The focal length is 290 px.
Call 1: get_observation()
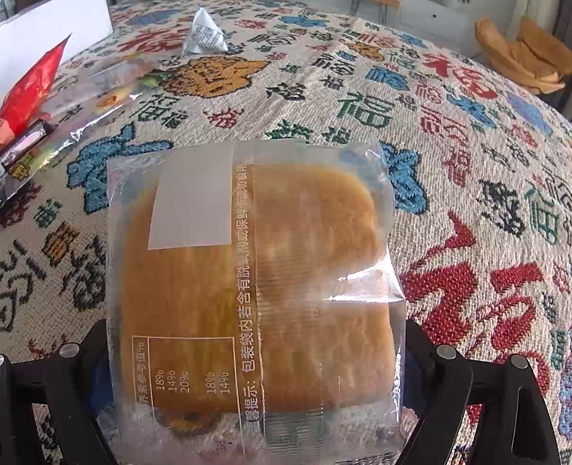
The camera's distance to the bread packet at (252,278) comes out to 78 mm.
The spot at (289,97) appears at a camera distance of 205 mm.
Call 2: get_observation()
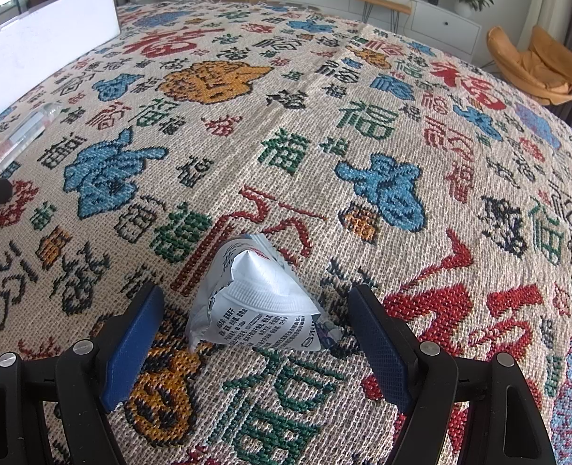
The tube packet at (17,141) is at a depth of 154 mm.
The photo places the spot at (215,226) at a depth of 139 mm.
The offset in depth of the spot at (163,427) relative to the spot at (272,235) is -54 mm.
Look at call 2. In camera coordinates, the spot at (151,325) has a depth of 91 mm.
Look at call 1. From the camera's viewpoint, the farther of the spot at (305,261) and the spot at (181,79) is the spot at (181,79).
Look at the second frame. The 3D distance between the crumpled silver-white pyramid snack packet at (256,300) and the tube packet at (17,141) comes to 244 mm.
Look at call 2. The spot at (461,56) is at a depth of 1837 mm.
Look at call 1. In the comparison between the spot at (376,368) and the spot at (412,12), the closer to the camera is the spot at (376,368).
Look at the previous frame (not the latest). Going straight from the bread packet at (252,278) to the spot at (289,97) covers 172 mm.
